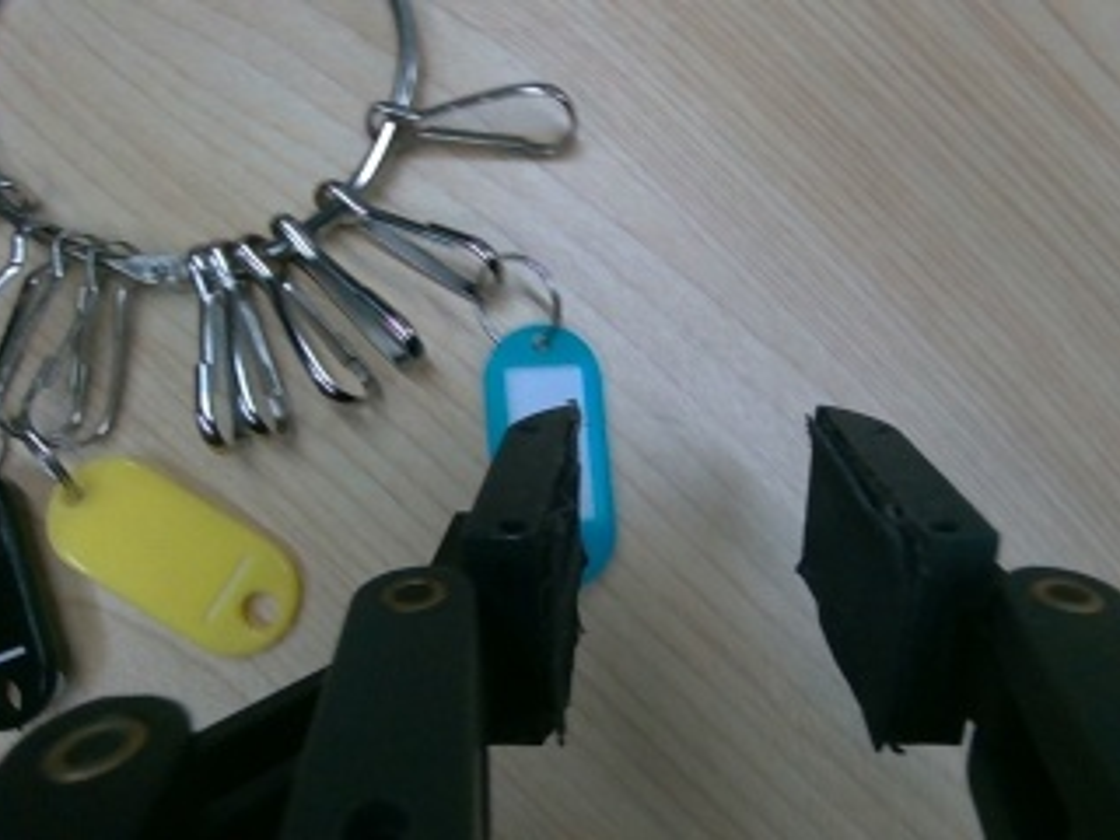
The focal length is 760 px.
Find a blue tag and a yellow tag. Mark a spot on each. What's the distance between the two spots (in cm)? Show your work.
Blue tag: pixel (544, 376), depth ≈ 13.9 cm
Yellow tag: pixel (141, 533), depth ≈ 13.6 cm
Gap in the image plane ≈ 7.7 cm
Depth gap = 13.9 − 13.6 = 0.3 cm
Total distance = √(gap in the image plane² + depth gap²) = √(7.7² + 0.3²) = 7.7 cm
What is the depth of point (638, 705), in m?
0.14
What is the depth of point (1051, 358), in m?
0.15
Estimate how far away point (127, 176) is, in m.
0.14
